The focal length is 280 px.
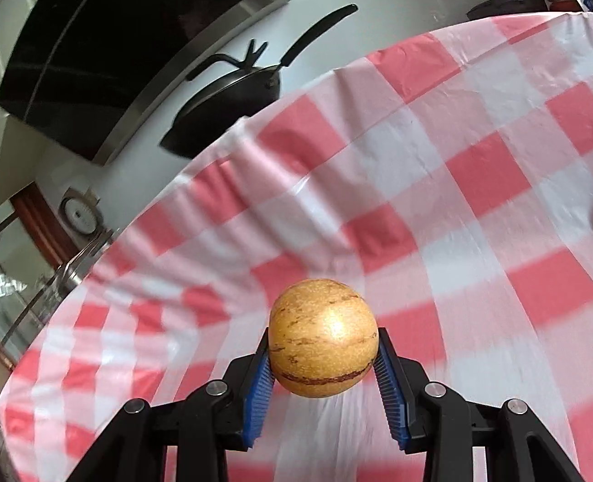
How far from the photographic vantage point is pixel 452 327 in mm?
151

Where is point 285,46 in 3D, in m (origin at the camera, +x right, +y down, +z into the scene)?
(-0.046, -0.560, 0.668)

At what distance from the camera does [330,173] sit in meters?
0.223

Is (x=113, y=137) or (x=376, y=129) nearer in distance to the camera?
(x=376, y=129)

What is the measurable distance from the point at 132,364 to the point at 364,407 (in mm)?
335

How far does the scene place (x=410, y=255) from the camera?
228 mm

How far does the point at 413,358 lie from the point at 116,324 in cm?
40.2

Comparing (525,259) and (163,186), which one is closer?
(525,259)

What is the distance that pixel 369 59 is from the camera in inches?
6.90

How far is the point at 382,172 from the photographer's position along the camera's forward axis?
21.1cm

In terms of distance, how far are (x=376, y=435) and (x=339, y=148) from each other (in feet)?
0.655

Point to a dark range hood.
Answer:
(110, 42)

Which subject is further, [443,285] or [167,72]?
[167,72]

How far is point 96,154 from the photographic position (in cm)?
82.8

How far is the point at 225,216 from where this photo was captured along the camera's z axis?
0.878 feet

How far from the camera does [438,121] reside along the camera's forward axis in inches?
7.16

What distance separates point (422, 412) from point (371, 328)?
0.039 meters

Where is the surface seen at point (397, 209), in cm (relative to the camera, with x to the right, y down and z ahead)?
(8.4, -2.7, 22.4)

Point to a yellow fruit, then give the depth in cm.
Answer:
(324, 338), 9.0 cm
